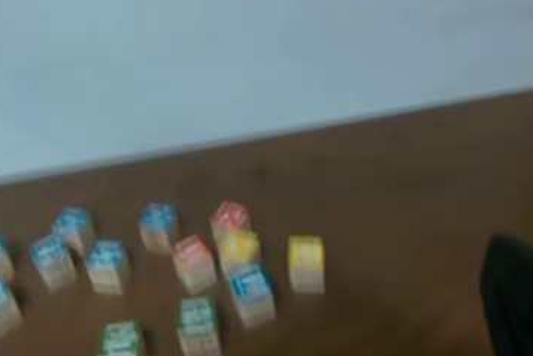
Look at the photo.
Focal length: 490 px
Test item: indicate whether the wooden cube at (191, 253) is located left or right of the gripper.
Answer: Aligning the TCP with the wooden cube at (191, 253) requires a shift to the left.
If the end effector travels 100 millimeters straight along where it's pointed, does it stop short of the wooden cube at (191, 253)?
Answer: yep
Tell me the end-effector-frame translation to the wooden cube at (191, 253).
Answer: The hand-frame displacement from the fingertips to the wooden cube at (191, 253) is 33 millimeters to the left, 243 millimeters down and 286 millimeters forward.
